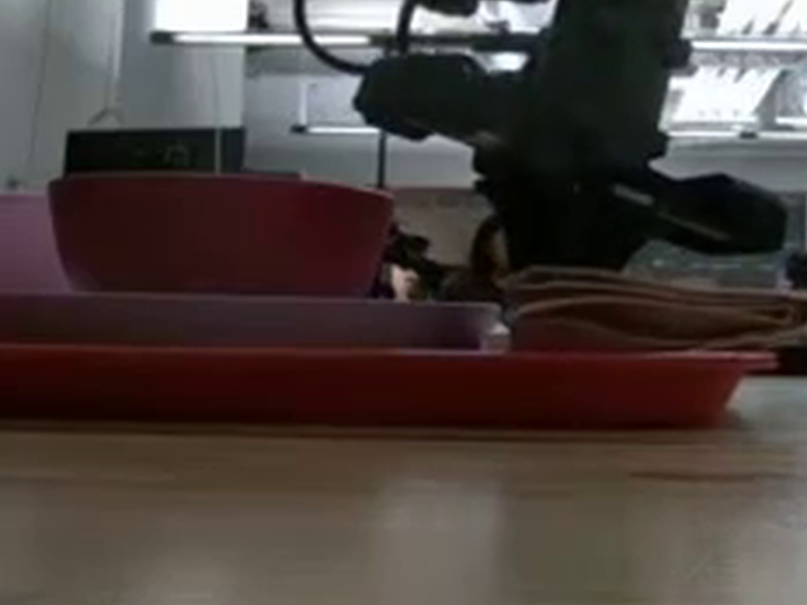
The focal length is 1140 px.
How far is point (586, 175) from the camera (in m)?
0.483
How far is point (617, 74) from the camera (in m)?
0.465
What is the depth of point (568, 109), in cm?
45.3
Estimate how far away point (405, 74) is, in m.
0.423
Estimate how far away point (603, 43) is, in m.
0.466
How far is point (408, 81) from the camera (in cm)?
42.2
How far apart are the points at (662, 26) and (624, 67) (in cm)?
2.8
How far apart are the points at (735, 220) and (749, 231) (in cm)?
0.8
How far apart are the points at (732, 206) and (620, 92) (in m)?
0.070
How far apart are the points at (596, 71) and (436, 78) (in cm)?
7.2
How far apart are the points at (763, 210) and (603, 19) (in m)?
0.108
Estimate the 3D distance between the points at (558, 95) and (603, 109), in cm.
2.0
